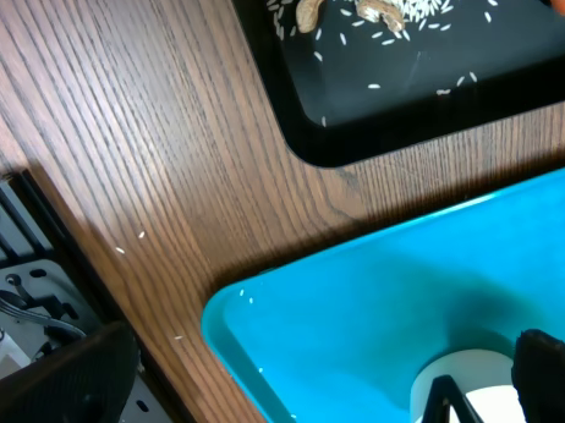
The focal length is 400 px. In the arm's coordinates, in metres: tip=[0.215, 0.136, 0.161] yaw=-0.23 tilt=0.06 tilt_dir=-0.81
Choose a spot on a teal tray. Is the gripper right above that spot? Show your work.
Teal tray: at (327, 330)
Where the gripper would land: (313, 133)
Gap right in the image ≈ 0.011 m
Gap up in the image ≈ -0.171 m
Image right, in the arm's axes = (cos(yaw), sin(yaw)) = (cos(-0.23), sin(-0.23)) = (0.974, -0.228)
Image up, in the arm's axes = (-sin(yaw), cos(yaw)) = (0.228, 0.974)
Move = gap right · image right + gap up · image up = 0.011 · (0.974, -0.228) + (-0.171) · (0.228, 0.974) = (-0.028, -0.169) m
New position = tip + move = (0.215, 0.136) + (-0.028, -0.169) = (0.187, -0.033) m
Length of the move = √((-0.028)² + (-0.169)²) = 0.171 m
Lined up (within 0.02 m)? 0.171 ≥ 0.02, so no
